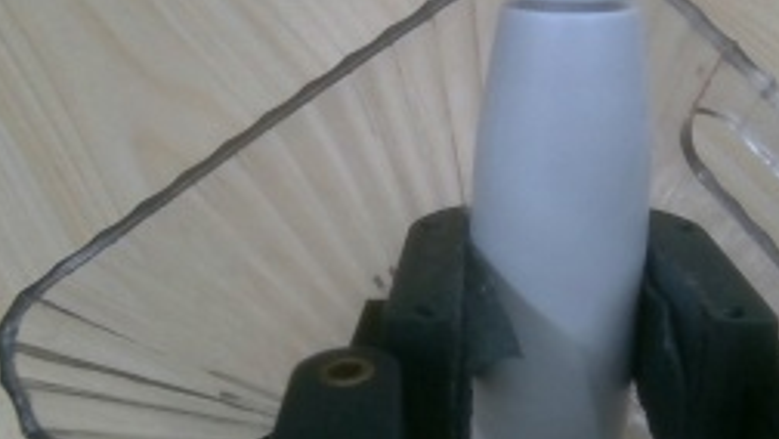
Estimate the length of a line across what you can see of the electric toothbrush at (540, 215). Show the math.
True size ≈ 2.3 cm
Edges: (471, 212), (647, 220)
Apparent size = √((647 − 471)² + (220 − 212)²) = 176 px
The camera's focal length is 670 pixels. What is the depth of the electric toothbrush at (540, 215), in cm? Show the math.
Depth = focal length × true size / apparent size = 670 × 2.3 / 176 = 8.8 cm
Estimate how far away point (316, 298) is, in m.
0.187
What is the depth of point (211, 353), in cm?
18.2
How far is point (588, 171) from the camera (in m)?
0.082
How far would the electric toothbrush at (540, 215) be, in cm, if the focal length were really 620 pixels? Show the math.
Depth = focal length × true size / apparent size = 620 × 2.3 / 176 = 8.1 cm
